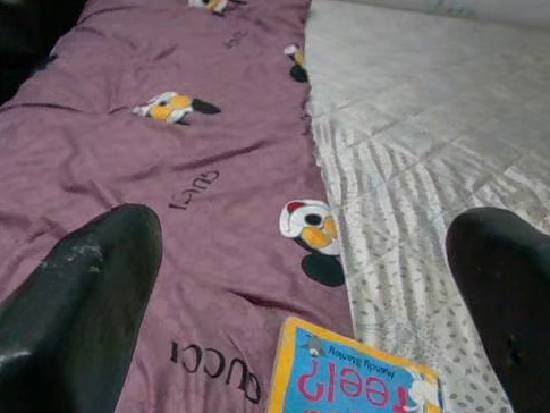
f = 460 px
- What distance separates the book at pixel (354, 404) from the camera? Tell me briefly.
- Around 39.5cm.
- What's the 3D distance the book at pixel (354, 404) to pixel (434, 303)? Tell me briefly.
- Just about 18.2cm.
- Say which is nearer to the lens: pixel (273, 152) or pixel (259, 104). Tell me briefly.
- Pixel (273, 152), by the look of it.
